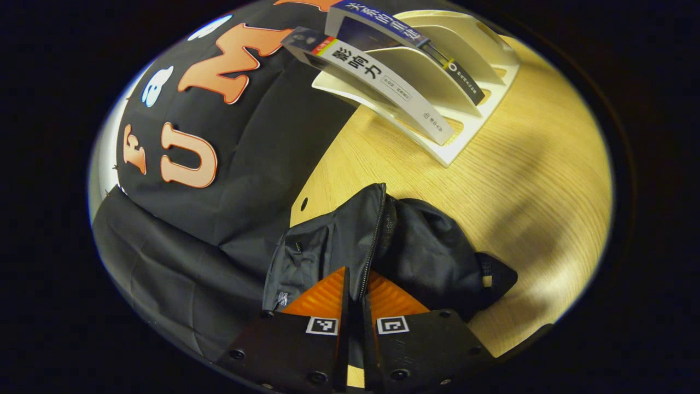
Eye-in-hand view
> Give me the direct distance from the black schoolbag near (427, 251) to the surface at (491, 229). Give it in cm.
7.0 cm
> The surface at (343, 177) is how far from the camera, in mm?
442 mm
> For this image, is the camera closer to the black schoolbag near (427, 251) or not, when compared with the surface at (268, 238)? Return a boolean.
True
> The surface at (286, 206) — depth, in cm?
83.0 cm
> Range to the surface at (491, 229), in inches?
4.9 in
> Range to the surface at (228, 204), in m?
0.720 m
